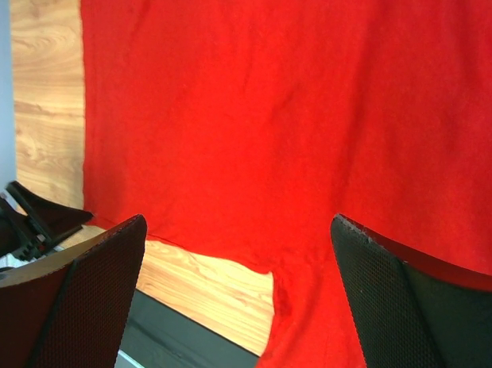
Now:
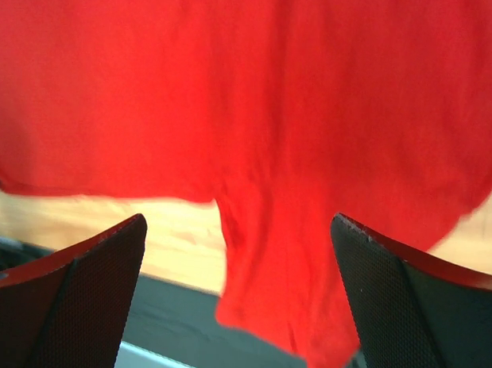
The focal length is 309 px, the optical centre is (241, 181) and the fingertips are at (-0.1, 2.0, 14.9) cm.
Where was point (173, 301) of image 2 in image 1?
[215, 352]
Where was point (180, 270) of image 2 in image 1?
[227, 325]
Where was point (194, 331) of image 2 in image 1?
out of view
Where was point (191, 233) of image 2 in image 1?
[243, 294]
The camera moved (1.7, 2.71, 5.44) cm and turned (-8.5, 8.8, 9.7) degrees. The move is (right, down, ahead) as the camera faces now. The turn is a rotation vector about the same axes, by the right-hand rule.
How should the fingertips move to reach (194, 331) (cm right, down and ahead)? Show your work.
In image 1: out of view, so can't triangulate
Depth ≈ 35.5 cm
Right of the camera ≈ -5.5 cm
Down from the camera ≈ 17.5 cm
From the fingertips = (right, down, depth) - fingertips = (-5.5, 17.5, 35.5) - (-0.1, 2.0, 14.9) = (-5.4, 15.5, 20.6) cm
Between the fingers? no
